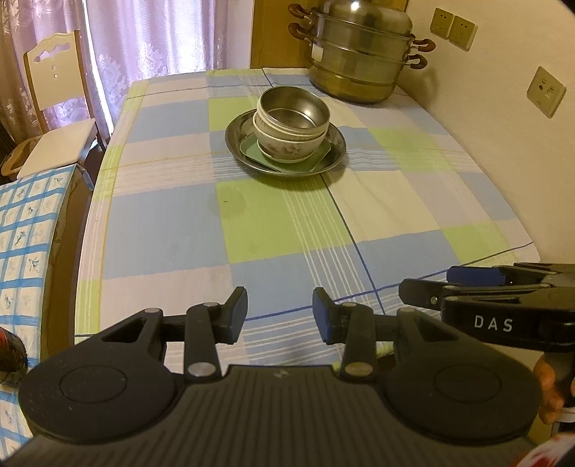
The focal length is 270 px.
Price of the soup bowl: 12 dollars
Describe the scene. A table with a striped cloth in pale blue, white and yellow-green holds a stack of bowls on a plate, with a large metal pot with brown handles at the far end. Chairs stand to the left, and there are electrical wall plates on the right wall. Black gripper parts fill the bottom of the view, and a hand is partly visible at the right edge.
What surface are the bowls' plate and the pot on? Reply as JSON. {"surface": "table", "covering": "striped cloth"}
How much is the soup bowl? The soup bowl costs 12 dollars.
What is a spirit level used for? A spirit level is used to check whether a surface is perfectly horizontal or vertical.
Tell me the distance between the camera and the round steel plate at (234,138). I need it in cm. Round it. 45 cm.
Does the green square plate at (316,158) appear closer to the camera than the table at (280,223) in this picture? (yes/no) No.
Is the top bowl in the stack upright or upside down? The top bowl is tilted but its open side faces up.
